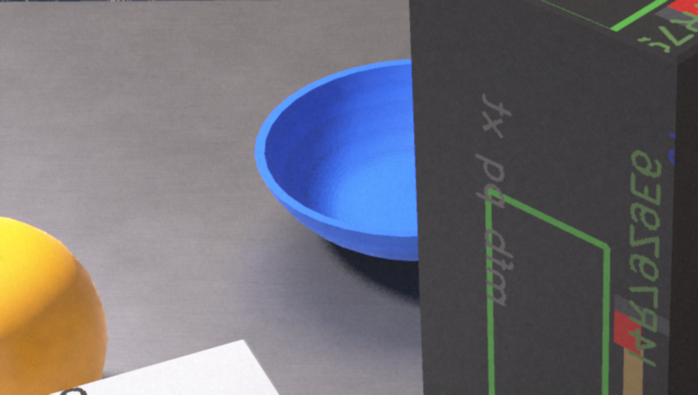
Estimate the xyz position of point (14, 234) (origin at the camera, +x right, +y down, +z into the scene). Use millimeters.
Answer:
(-93, 10, 723)

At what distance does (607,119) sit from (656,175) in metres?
0.011

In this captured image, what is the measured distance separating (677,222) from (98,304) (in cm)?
35.5

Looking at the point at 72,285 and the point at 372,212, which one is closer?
the point at 72,285

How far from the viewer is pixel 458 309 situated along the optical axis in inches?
17.51

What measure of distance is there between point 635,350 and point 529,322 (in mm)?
23

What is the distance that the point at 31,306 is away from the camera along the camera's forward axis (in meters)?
0.706

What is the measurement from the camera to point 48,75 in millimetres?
918

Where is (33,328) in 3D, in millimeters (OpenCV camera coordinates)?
(-85, 35, 705)

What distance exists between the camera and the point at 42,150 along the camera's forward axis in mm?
877

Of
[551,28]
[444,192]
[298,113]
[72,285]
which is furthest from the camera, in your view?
[298,113]

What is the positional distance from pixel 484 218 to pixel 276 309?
1.220 ft

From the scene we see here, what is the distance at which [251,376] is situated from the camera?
0.508 m

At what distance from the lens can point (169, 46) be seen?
931 millimetres

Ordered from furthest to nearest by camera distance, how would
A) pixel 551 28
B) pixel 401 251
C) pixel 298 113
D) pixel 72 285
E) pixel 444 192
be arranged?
pixel 298 113 → pixel 401 251 → pixel 72 285 → pixel 444 192 → pixel 551 28

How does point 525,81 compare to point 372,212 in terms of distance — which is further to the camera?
point 372,212

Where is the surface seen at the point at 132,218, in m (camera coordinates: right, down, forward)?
(-0.070, 0.007, 0.841)

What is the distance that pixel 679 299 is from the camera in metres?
0.407

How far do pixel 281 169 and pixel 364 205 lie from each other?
0.029 m

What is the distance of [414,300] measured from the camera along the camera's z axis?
0.797 metres

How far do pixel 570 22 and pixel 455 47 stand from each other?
0.089 ft

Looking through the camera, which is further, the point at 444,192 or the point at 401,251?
the point at 401,251

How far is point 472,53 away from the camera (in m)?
0.413
